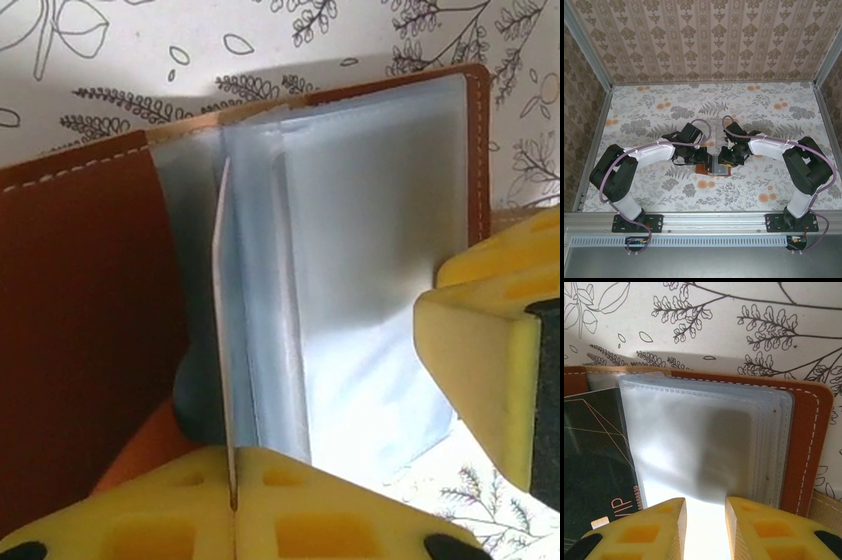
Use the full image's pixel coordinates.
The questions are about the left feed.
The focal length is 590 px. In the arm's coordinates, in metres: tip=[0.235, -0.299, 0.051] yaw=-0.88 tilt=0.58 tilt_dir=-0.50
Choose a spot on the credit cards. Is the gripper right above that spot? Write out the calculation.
Credit cards: pixel (222, 304)
Spot straight below the gripper: (154, 398)
Gap right in the image ≈ 0.011 m
Gap up in the image ≈ 0.020 m
Image right, in the arm's axes = (cos(yaw), sin(yaw)) = (cos(-0.88), sin(-0.88)) = (0.637, -0.771)
Image up, in the arm's axes = (-sin(yaw), cos(yaw)) = (0.771, 0.637)
Move = gap right × image right + gap up × image up = 0.011 × (0.637, -0.771) + 0.020 × (0.771, 0.637) = (0.022, 0.004) m
Target = tip + move = (0.235, -0.299) + (0.022, 0.004) = (0.257, -0.295) m
Length of the move = √(0.022² + 0.004²) = 0.022 m
Lined up (within 0.02 m)? 0.022 ≥ 0.02, so no
